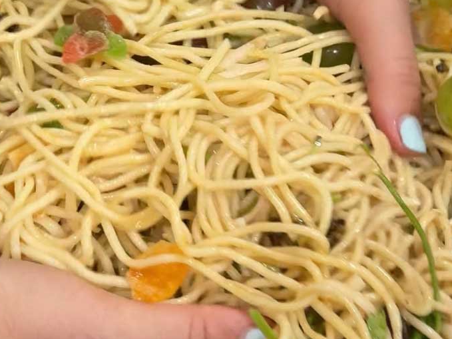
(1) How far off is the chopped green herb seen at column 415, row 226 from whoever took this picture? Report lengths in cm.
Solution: It's 45.2cm away.
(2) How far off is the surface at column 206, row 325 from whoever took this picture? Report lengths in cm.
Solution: It's 43.2cm away.
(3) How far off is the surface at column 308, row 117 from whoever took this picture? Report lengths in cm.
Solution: It's 47.7cm away.
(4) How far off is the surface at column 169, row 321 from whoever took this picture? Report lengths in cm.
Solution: It's 42.9cm away.
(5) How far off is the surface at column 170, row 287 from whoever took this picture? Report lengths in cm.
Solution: It's 44.6cm away.
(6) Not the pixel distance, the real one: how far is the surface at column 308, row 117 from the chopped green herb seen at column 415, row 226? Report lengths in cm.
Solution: That's roughly 5.5cm.
